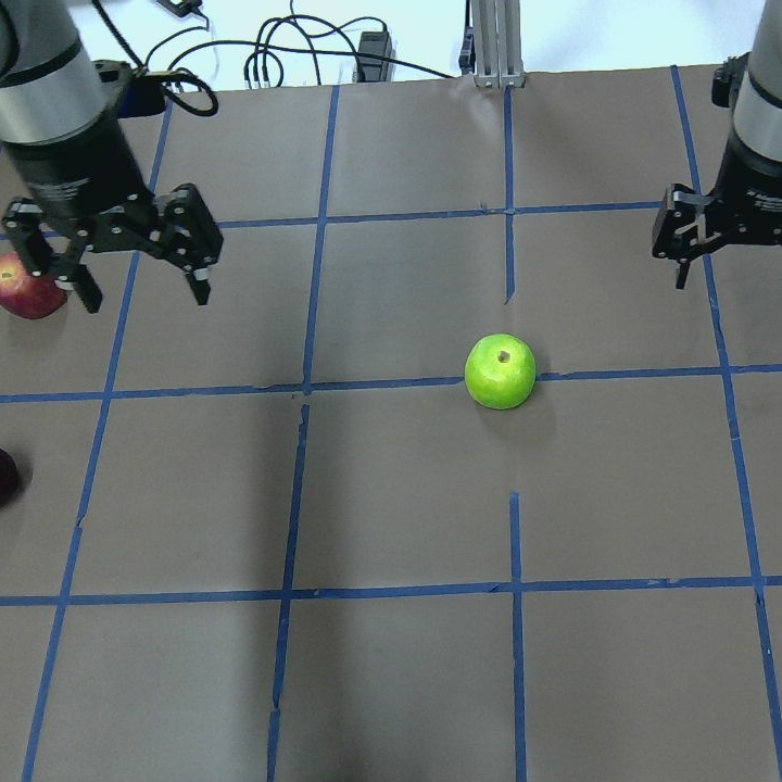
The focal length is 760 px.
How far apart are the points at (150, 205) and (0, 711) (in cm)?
55.9
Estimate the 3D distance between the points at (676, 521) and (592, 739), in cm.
23.1
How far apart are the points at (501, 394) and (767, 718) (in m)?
0.412
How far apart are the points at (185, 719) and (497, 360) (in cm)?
47.9
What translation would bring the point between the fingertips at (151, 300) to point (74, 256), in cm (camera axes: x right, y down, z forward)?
-3.1, -2.6, -6.0
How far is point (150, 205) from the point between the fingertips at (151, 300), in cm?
10.7
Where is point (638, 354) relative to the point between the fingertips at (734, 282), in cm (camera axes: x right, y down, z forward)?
-4.0, 5.1, 22.9
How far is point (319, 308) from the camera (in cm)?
93.9
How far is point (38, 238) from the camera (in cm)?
58.5
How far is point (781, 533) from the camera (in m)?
0.796
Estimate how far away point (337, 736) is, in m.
0.738
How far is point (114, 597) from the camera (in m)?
0.803
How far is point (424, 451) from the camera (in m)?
0.857
